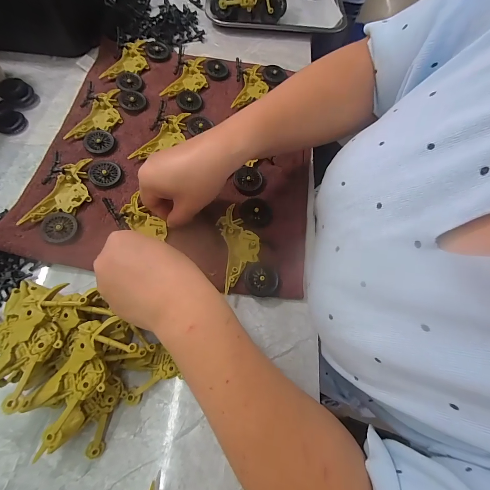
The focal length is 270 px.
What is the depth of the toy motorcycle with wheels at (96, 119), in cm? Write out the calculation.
Edge pixels: (63, 136), (123, 122)
Actual size ~ 8.5 cm
Apparent size = sqrt((123 - 63)**2 + (136 - 122)**2) = 62 px
Distance from the camera = focal length * actual size / apparent size = 270 * 8.5 / 62 = 37.0 cm
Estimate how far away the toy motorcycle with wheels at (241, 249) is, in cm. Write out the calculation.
Edge pixels: (234, 204), (225, 294)
Actual size ~ 10.4 cm
Apparent size = sqrt((234 - 225)**2 + (294 - 204)**2) = 90 px
Distance from the camera = focal length * actual size / apparent size = 270 * 10.4 / 90 = 31.2 cm
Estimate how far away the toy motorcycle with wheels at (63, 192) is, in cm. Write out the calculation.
Edge pixels: (92, 159), (46, 241)
Actual size ~ 11.1 cm
Apparent size = sqrt((92 - 46)**2 + (241 - 159)**2) = 94 px
Distance from the camera = focal length * actual size / apparent size = 270 * 11.1 / 94 = 31.9 cm
